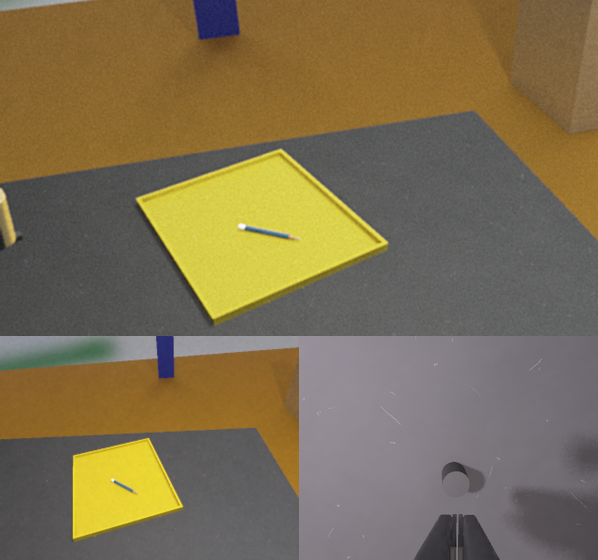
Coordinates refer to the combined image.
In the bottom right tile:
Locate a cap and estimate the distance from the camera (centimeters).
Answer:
(454, 479), 21.1 centimeters

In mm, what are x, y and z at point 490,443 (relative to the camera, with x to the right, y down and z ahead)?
(35, -4, 236)

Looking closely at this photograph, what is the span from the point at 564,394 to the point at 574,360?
28mm

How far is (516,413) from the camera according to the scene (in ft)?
0.760

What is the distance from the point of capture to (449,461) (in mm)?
237

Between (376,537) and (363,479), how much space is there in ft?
0.170

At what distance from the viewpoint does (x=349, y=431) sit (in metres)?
0.229

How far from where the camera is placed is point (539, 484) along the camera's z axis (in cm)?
24.5

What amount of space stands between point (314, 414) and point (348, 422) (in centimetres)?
2.6

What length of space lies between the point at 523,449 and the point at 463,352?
0.093 meters

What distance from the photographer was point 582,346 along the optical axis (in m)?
0.223

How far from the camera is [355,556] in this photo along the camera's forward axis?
0.820 ft

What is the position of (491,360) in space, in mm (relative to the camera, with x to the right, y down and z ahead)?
(34, -69, 222)

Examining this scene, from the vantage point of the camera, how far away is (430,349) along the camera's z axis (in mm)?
219

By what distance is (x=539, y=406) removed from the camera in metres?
0.231
